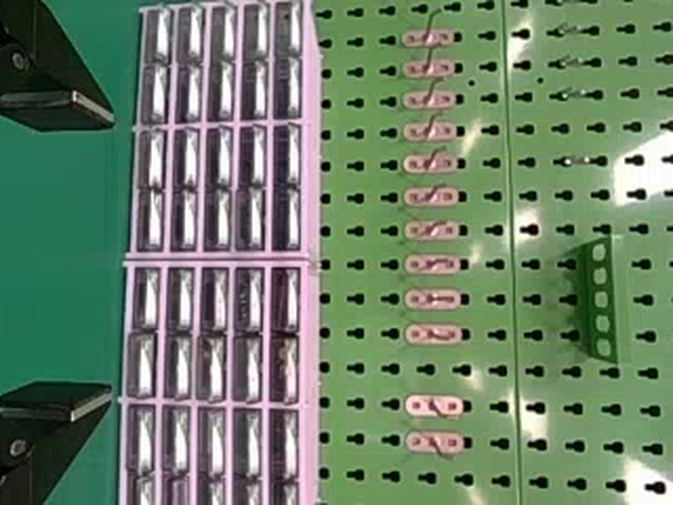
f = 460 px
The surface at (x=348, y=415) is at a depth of 64.8 cm.
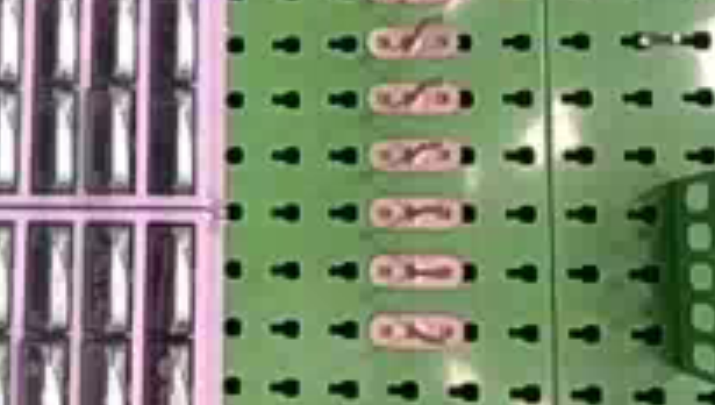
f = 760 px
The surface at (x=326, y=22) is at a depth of 67.3 cm.
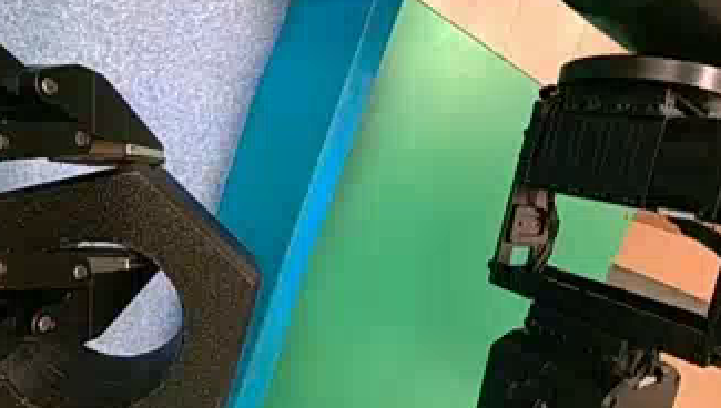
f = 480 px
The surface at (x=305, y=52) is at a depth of 30.1 cm.
